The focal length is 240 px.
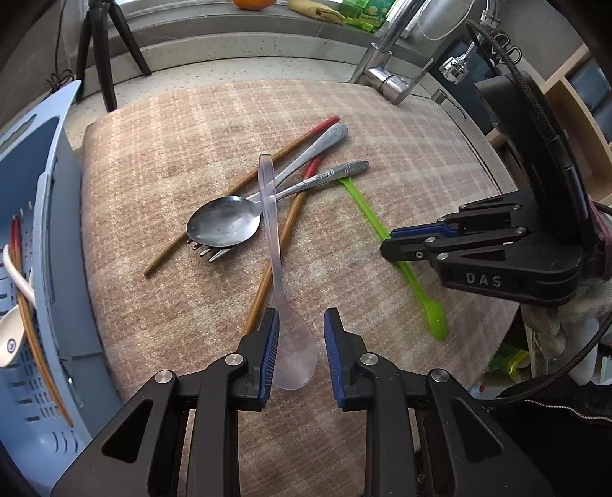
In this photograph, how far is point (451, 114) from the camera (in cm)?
43.0

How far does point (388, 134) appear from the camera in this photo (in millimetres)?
232

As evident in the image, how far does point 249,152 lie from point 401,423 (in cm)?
18.9

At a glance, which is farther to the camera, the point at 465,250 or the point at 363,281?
the point at 363,281

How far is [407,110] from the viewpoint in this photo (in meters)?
0.272

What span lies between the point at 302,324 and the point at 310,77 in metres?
0.368

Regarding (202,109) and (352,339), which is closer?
(352,339)

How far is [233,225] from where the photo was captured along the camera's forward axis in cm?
14.0

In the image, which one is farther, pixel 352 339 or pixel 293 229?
pixel 293 229

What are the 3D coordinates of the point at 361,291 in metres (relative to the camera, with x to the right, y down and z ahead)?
(0.043, 0.026, 0.162)

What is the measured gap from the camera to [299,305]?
14.6cm

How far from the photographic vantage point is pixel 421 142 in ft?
0.824

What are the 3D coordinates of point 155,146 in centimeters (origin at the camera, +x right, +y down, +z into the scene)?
(-11.6, -8.5, 14.6)

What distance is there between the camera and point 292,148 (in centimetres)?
17.8

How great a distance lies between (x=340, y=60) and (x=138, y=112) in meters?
0.408

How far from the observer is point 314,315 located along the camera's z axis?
0.482 ft
